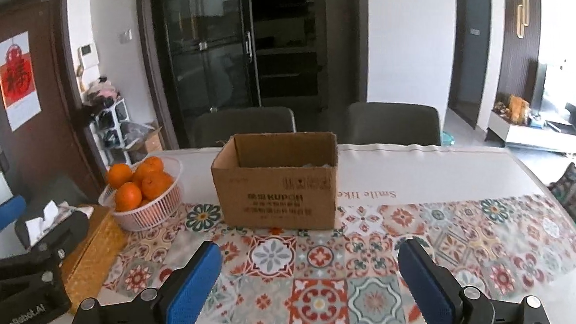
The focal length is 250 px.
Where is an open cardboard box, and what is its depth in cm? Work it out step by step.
Position in the image: (277, 196)
Edges: (212, 180), (336, 181)
Span in the image = √((336 − 212)² + (181 − 180)²) = 124 px
Actual span ≈ 22.9 cm
Depth = focal length × actual span / span in the image = 250 × 22.9 / 124 = 46.2 cm
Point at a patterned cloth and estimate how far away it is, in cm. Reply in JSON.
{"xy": [321, 299], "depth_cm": 37.0}
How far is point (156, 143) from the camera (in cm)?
168.6
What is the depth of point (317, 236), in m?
0.49
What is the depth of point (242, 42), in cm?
143.2
